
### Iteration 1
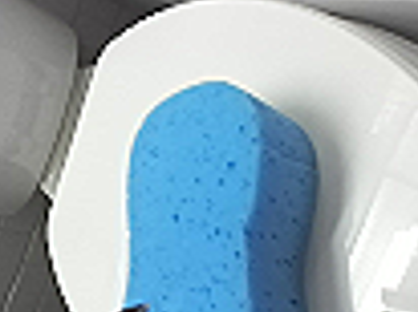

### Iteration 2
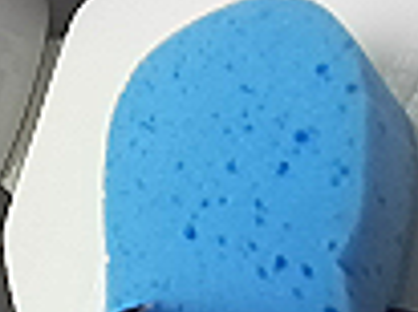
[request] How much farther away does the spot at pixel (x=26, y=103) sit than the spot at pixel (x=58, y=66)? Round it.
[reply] 8 centimeters
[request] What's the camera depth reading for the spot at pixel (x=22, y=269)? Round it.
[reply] 33 centimeters
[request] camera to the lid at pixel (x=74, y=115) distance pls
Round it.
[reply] 36 centimeters
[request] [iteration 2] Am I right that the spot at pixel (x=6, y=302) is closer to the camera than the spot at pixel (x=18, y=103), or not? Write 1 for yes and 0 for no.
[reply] 0
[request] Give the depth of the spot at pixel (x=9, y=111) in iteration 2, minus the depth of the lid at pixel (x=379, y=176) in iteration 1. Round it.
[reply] 24 centimeters
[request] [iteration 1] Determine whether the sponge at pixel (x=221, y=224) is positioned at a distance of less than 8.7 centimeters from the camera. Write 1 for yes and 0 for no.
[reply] 0
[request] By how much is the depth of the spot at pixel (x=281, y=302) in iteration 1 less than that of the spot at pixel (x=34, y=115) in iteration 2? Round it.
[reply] 28 centimeters
